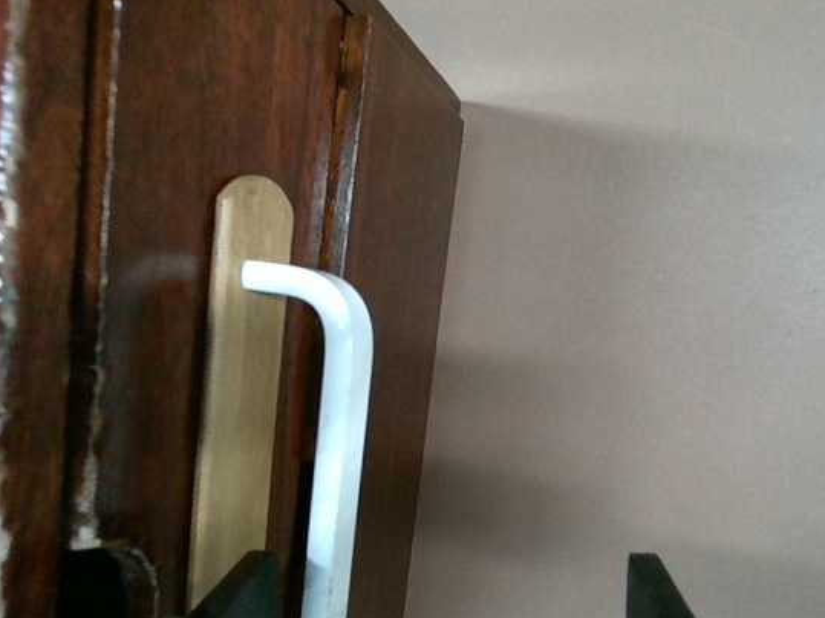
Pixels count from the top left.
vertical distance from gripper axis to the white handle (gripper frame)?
Offset is 5.4 centimeters up.

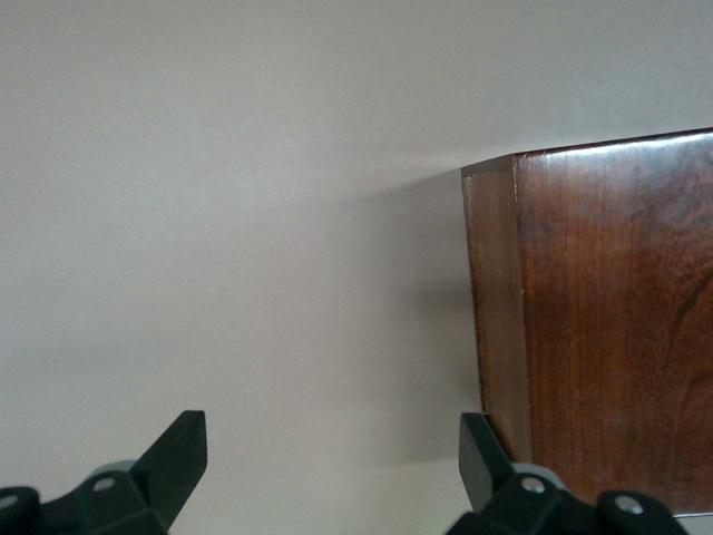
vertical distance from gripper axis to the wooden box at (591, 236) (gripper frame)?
Offset is 7.4 centimeters up.

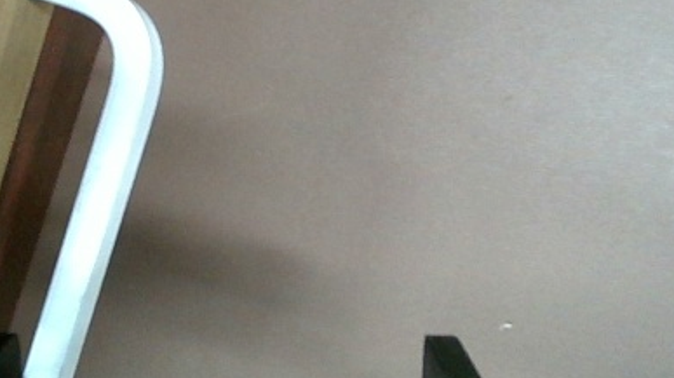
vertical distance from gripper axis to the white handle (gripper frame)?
Offset is 8.1 centimeters up.

